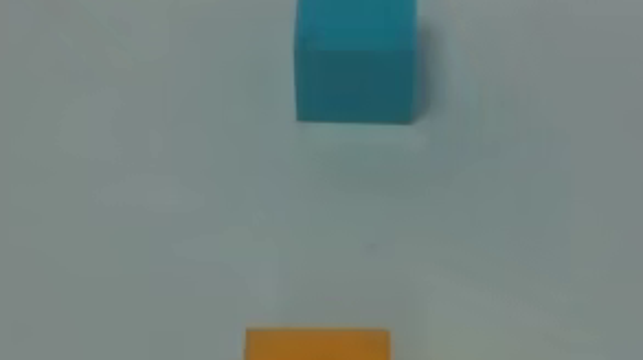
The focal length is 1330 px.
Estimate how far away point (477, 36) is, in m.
0.437
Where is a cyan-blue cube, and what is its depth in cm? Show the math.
Position in the image: (356, 25)
Opposite edges: (295, 42), (415, 42)
Size in the image = 415 - 295 = 120 px
Real size ≈ 3.5 cm
Distance = focal length * real size / size in the image = 1330 * 3.5 / 120 = 38.8 cm
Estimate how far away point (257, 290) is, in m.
0.376
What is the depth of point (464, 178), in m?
0.402
